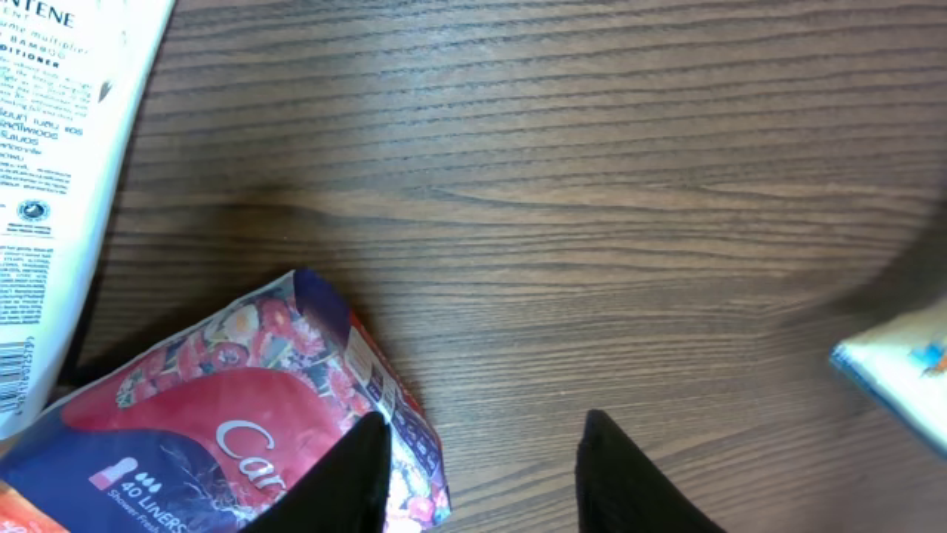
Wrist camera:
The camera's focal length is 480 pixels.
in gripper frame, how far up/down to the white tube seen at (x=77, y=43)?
up: 7.0 cm
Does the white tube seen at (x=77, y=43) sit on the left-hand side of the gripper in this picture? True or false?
true
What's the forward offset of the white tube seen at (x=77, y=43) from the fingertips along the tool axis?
around 9.3 cm
